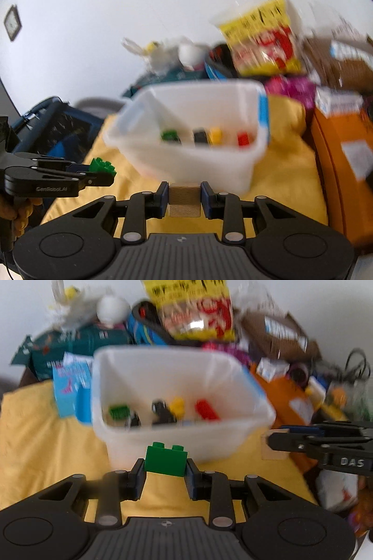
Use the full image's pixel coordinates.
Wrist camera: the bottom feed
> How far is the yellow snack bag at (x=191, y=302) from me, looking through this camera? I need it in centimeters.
around 46.6 cm
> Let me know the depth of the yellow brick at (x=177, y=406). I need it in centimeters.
around 41.0 cm
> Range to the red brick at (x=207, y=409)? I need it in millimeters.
around 422 mm
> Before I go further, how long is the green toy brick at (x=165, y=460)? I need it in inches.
around 1.1 in
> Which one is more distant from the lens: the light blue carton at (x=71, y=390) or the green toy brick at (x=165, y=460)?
the light blue carton
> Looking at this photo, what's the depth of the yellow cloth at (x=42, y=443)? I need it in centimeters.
around 29.5 cm
